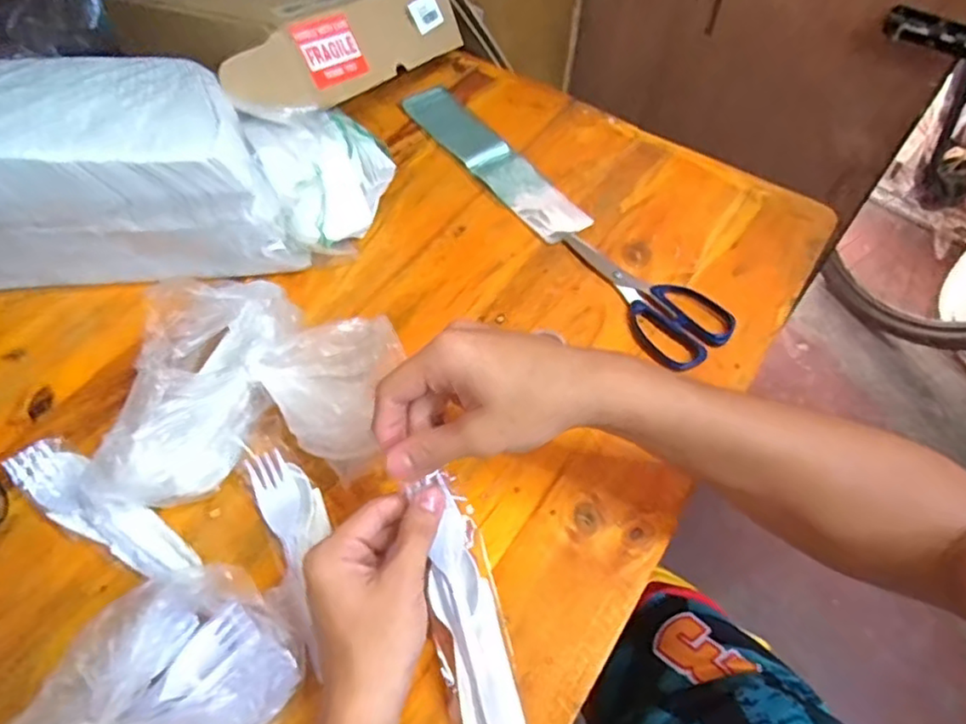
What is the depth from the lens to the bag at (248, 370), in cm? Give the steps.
Edges: (97, 449), (377, 449)
Physical size across the view ≈ 19.7 cm
Apparent size = 377 − 97 = 280 px
Focal length ≈ 640 px
Distance from the camera = focal length × physical size / apparent size = 640 × 19.7 / 280 = 45.0 cm
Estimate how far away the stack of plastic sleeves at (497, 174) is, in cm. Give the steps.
Edges: (418, 94), (572, 234)
Physical size across the view ≈ 21.1 cm
Apparent size = √((572 − 418)² + (234 − 94)²) = 208 px
Distance from the camera = focal length × physical size / apparent size = 640 × 21.1 / 208 = 64.9 cm
